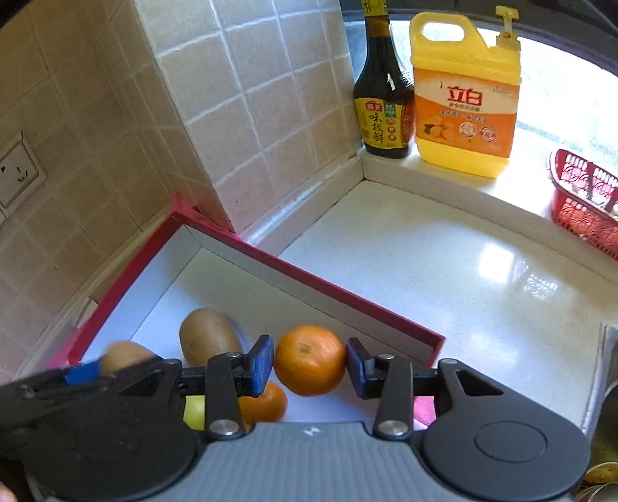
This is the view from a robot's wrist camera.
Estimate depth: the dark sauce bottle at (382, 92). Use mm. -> Estimated at 328 millimeters.
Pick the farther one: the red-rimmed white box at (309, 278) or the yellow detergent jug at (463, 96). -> the yellow detergent jug
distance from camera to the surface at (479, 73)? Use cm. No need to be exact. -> The depth is 23 centimeters.
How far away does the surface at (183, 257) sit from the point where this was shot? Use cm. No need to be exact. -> The depth is 33 centimeters.
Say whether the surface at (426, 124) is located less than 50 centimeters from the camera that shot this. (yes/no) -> yes
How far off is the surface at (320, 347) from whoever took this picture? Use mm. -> I'd estimate 123 millimeters.
